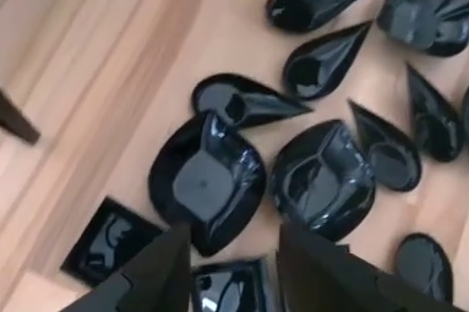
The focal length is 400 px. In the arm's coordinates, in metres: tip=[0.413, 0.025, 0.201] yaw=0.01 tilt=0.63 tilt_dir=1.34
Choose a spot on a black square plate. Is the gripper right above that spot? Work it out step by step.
Black square plate: pixel (118, 235)
Going straight down, the gripper lands at: (171, 267)
Error right in the picture ≈ -0.041 m
Error up in the picture ≈ 0.023 m
Picture right, in the arm's axes = (cos(yaw), sin(yaw)) = (cos(0.01), sin(0.01)) = (1.000, 0.010)
Picture up, in the arm's axes = (-sin(yaw), cos(yaw)) = (-0.010, 1.000)
Move = error right × picture right + error up × picture up = -0.041 × (1.000, 0.010) + 0.023 × (-0.010, 1.000) = (-0.041, 0.023) m
Goal = tip + move = (0.413, 0.025) + (-0.041, 0.023) = (0.372, 0.048) m
Length of the move = √((-0.041)² + 0.023²) = 0.047 m
Lined up (within 0.02 m)? 0.047 ≥ 0.02, so no
